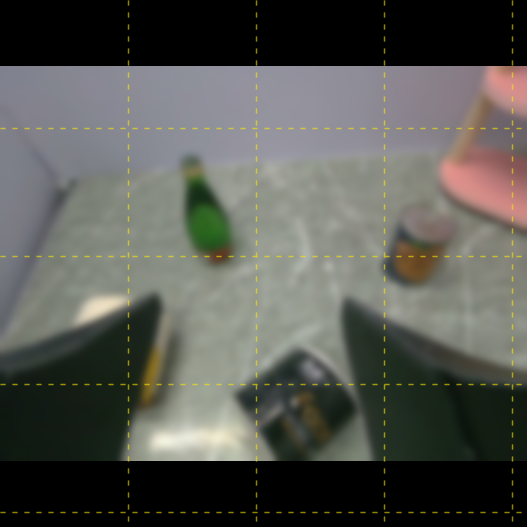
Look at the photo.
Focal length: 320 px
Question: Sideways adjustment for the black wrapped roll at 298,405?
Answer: Right: 4.1 centimeters.

